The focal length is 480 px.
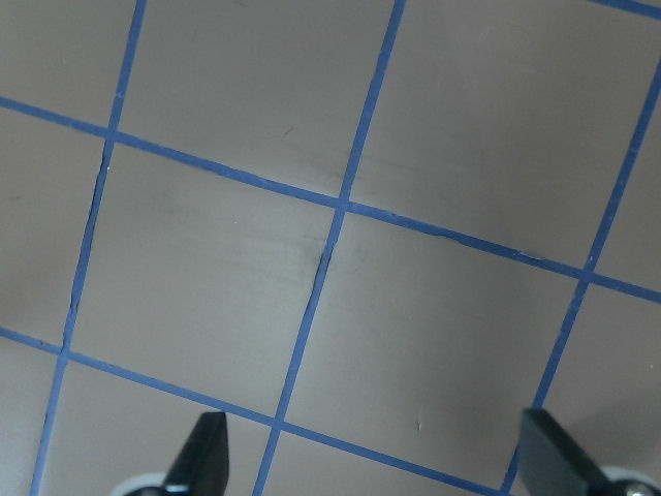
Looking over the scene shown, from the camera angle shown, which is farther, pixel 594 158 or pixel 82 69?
pixel 82 69

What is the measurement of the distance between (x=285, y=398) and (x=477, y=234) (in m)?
0.254

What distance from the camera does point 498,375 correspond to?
0.469 metres

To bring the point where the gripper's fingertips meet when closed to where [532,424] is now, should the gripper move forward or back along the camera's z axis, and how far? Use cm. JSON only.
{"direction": "back", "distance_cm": 2.4}

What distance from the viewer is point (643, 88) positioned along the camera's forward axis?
1.397 ft

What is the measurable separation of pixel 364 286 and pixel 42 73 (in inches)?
15.16

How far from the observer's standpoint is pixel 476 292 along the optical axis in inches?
18.17

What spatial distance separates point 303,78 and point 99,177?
0.228 metres

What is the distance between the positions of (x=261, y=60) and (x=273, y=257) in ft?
0.622

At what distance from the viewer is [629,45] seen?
0.423 m

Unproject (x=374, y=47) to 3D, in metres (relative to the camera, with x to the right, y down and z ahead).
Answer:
(0.036, -0.186, 0.443)

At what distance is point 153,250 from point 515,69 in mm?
390

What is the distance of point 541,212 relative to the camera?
447 mm

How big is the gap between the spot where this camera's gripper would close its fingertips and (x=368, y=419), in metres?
0.347

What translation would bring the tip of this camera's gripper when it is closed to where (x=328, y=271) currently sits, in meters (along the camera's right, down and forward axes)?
(-0.018, -0.035, 0.312)

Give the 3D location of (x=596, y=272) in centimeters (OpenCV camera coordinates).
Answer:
(24.6, 2.4, 44.9)

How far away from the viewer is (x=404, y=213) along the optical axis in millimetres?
459

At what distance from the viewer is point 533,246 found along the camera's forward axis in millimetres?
451

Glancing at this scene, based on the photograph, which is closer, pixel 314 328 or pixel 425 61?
pixel 425 61

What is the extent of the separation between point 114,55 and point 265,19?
155 mm

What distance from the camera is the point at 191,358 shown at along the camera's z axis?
0.497 meters

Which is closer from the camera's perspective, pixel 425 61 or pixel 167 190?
pixel 425 61

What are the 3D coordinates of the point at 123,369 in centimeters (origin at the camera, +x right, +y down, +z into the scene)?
(-22.4, 13.0, 50.6)

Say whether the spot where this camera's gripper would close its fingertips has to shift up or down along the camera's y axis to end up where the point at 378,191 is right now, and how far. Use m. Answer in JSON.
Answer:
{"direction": "up", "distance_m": 0.112}

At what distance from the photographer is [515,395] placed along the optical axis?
1.541ft
